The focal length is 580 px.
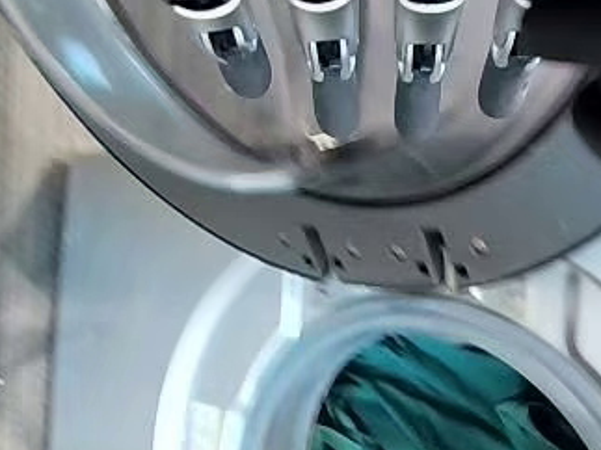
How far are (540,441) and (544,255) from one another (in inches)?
5.93

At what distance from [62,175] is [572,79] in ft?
1.609

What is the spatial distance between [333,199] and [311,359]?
16.3cm

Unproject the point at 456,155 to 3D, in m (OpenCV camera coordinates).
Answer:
(0.084, -0.038, 0.303)

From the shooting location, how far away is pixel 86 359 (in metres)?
0.563

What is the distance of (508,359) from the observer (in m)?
0.359

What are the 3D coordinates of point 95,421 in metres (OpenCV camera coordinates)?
(-0.179, 0.176, 0.553)

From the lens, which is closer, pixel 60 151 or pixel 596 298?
pixel 596 298

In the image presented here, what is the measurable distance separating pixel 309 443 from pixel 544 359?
23.7 centimetres

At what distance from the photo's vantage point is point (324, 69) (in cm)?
15.6

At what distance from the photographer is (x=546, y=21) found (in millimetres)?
67

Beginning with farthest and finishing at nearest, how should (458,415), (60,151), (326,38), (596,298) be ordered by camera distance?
1. (60,151)
2. (458,415)
3. (596,298)
4. (326,38)

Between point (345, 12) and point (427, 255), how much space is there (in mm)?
238

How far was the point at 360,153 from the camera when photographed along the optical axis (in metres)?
0.330

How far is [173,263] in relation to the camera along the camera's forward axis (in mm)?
508

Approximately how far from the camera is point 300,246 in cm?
40.0

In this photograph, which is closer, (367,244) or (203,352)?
(367,244)

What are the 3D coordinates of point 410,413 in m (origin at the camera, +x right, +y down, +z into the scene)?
(0.088, 0.152, 0.456)

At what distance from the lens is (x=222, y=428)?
49.2cm

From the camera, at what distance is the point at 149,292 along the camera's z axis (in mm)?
522

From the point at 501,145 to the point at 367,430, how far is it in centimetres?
29.2

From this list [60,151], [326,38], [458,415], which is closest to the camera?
[326,38]
